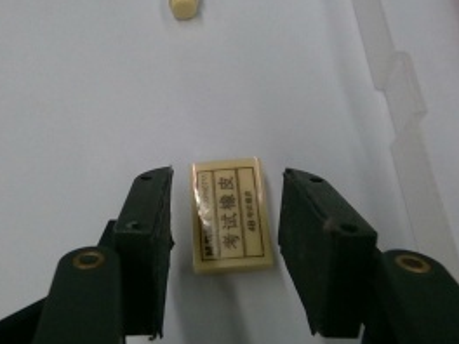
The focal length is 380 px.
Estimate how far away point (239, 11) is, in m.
0.15
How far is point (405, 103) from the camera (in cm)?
13.1
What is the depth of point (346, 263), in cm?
6.5
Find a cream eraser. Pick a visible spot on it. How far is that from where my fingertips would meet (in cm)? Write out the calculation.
Where the fingertips would meet: at (218, 192), depth ≈ 11.2 cm
Cream eraser: at (232, 247), depth ≈ 10.6 cm
Forward = object depth - fingertip depth = 10.6 - 11.2 = -0.6 cm
Right of the fingertips ≈ 0.3 cm
Down from the fingertips ≈ 1.5 cm
Distance = √(forward² + right² + down²) = √((-0.6)² + 0.3² + 1.5²) = 1.6 cm
